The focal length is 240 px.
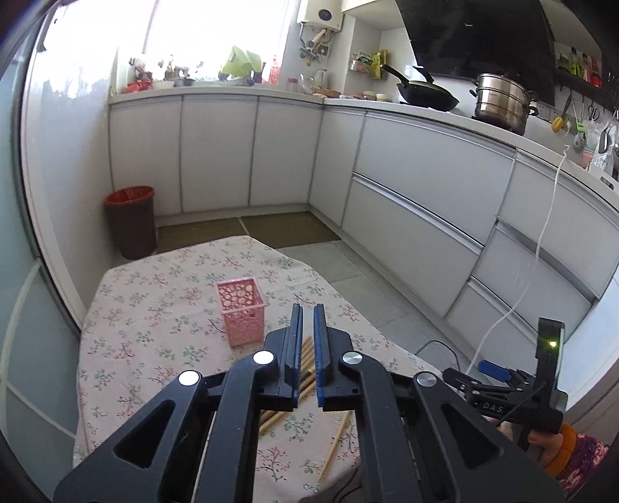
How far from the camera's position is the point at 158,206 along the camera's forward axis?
108.2cm

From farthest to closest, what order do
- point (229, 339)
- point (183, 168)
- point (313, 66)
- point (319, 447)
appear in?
point (313, 66) > point (183, 168) > point (229, 339) > point (319, 447)

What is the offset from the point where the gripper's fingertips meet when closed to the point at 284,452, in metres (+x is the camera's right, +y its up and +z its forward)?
(-0.035, -0.245, 0.117)

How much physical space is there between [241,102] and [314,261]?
0.896m

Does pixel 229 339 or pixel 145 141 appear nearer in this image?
pixel 229 339

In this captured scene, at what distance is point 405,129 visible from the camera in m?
0.784

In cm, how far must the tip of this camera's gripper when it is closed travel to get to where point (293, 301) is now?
40.0

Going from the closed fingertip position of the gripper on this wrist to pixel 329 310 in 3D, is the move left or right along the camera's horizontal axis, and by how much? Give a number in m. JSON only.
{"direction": "right", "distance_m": 0.045}

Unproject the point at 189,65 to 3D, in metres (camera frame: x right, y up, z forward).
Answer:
(-0.832, 1.304, 1.103)

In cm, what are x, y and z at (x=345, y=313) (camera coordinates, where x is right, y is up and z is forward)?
(8.0, -13.2, 51.2)

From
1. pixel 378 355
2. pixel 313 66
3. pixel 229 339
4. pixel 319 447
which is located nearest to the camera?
pixel 319 447

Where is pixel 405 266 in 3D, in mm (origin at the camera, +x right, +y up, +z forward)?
(392, -49, 923)

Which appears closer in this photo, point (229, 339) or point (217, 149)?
point (229, 339)

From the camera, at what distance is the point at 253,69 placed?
1134mm

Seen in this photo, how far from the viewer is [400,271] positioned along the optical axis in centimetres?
94.9

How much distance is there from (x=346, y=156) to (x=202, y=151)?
742 mm

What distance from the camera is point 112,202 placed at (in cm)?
80.0

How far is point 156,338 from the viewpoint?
1.191 feet

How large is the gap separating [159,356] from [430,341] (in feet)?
2.816

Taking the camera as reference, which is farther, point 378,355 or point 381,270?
point 381,270

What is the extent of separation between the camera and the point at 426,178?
758 millimetres

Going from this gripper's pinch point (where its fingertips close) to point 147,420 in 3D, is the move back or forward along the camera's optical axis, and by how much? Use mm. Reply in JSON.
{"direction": "back", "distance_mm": 85}

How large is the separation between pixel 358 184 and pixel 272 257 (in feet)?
2.137

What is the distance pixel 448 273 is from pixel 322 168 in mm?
923

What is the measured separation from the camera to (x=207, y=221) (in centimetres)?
128.8

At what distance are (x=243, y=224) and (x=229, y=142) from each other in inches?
18.54

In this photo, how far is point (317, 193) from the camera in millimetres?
1434
